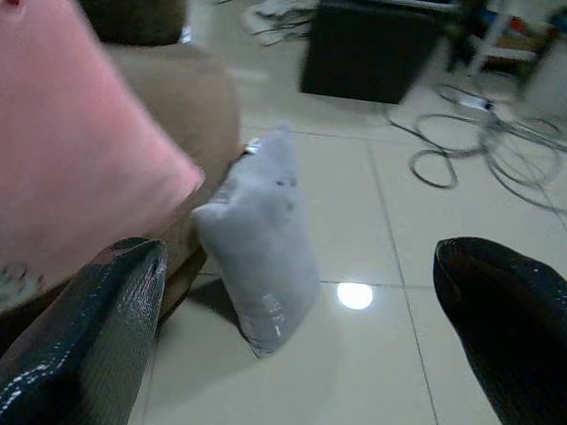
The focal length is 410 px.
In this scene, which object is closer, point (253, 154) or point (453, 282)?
point (453, 282)

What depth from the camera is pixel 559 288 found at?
71 millimetres

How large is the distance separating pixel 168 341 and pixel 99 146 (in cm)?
63.3

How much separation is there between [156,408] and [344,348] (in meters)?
0.396

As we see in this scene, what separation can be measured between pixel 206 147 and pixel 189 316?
1.310 feet

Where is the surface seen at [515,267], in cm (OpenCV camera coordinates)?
(4.3, 1.0, 7.7)

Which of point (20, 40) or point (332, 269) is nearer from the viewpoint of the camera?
point (20, 40)

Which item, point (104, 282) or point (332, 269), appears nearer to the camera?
point (104, 282)

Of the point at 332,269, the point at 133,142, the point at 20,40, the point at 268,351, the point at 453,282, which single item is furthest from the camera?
the point at 332,269

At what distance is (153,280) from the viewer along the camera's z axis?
0.091 meters

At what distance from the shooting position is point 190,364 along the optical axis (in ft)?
2.645

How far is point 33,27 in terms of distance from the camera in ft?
0.733

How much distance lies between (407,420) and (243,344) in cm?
35.5

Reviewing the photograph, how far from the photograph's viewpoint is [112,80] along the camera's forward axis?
0.288 metres

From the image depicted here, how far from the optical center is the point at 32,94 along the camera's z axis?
9.38 inches

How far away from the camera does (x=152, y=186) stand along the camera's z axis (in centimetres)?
34.9

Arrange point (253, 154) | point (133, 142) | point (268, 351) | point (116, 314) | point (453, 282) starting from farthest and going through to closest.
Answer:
1. point (268, 351)
2. point (253, 154)
3. point (133, 142)
4. point (453, 282)
5. point (116, 314)

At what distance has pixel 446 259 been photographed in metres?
0.096

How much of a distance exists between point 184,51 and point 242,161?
0.342m

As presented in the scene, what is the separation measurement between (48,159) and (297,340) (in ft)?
2.316

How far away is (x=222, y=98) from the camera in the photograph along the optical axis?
76.6 cm

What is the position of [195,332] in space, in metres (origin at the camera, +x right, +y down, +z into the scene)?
(-0.187, 0.254, 0.851)

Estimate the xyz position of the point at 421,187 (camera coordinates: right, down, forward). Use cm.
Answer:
(41.6, -7.6, 124.9)
